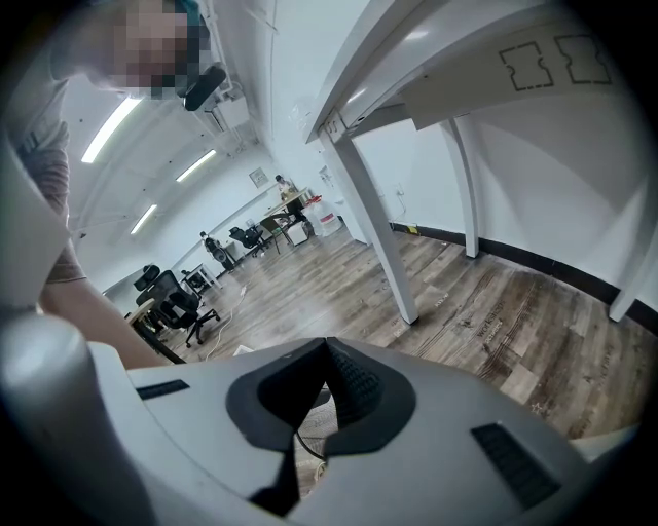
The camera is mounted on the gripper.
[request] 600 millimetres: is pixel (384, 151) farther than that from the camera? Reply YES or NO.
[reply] YES.
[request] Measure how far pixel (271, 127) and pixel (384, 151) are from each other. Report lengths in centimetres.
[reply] Roughly 278.4 centimetres.
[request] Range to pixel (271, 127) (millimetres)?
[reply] Roughly 2334 millimetres.
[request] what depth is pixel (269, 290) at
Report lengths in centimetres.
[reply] Roughly 167.4 centimetres.
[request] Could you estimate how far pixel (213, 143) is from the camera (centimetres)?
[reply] Roughly 288.0 centimetres.
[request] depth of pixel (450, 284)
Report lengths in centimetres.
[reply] Roughly 61.9 centimetres.
